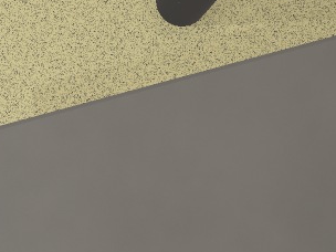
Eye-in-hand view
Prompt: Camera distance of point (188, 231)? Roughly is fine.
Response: about 27 centimeters

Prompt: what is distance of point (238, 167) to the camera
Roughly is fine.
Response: about 28 centimeters

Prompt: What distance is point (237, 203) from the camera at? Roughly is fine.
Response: about 28 centimeters

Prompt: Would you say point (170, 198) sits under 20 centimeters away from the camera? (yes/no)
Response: no

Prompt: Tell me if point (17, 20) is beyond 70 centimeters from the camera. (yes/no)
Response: yes

